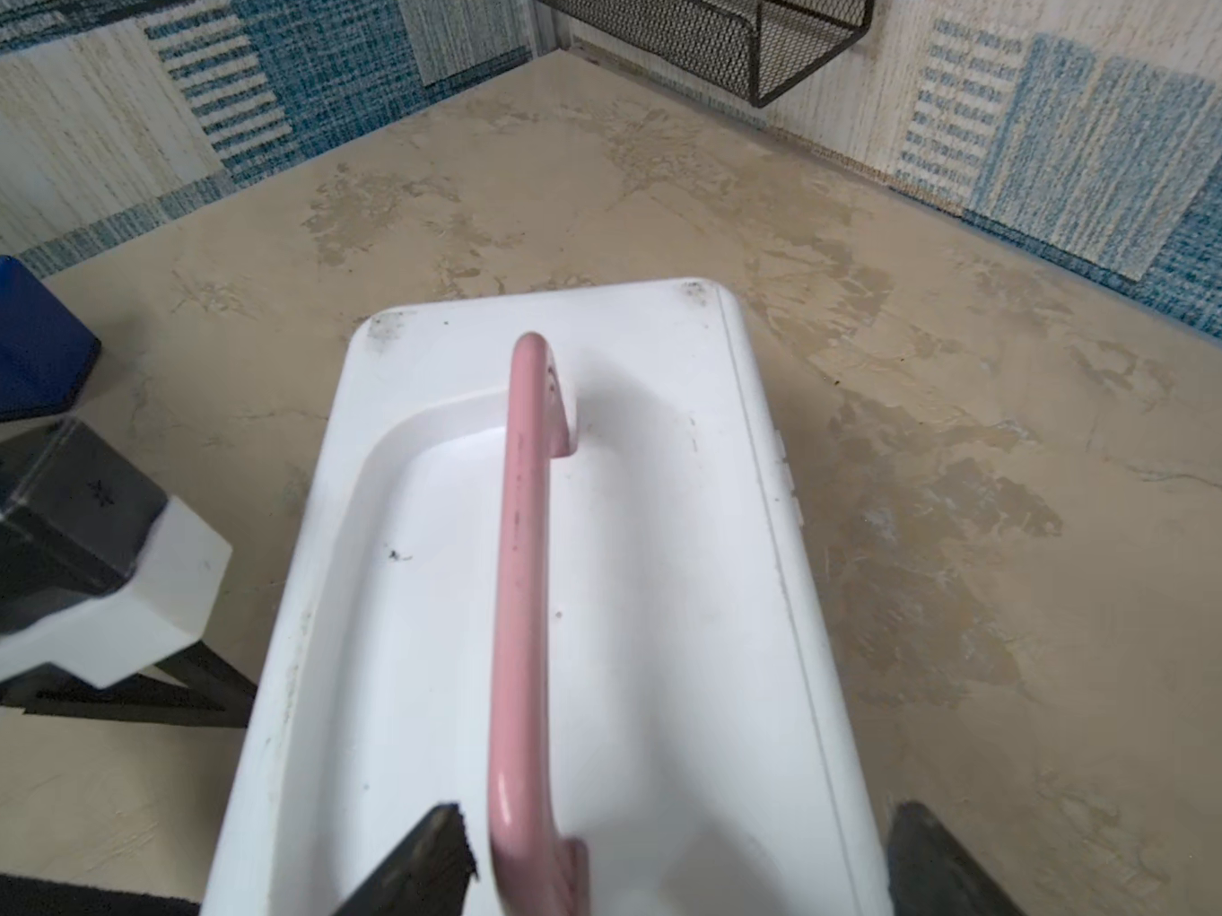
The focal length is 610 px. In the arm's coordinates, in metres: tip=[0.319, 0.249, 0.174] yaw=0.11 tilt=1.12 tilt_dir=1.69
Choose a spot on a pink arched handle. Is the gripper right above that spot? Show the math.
Pink arched handle: at (539, 861)
Where the gripper would land: (676, 881)
Gap right in the picture ≈ -0.019 m
Gap up in the picture ≈ -0.002 m
Picture right, in the arm's axes = (cos(yaw), sin(yaw)) = (cos(0.11), sin(0.11)) = (0.994, 0.110)
Picture up, in the arm's axes = (-sin(yaw), cos(yaw)) = (-0.110, 0.994)
Move = gap right × picture right + gap up × picture up = -0.019 × (0.994, 0.110) + (-0.002) × (-0.110, 0.994) = (-0.019, -0.004) m
Target = tip + move = (0.319, 0.249) + (-0.019, -0.004) = (0.300, 0.245) m
Length of the move = √((-0.019)² + (-0.004)²) = 0.019 m
Lined up (within 0.02 m)? 0.019 < 0.02, so yes
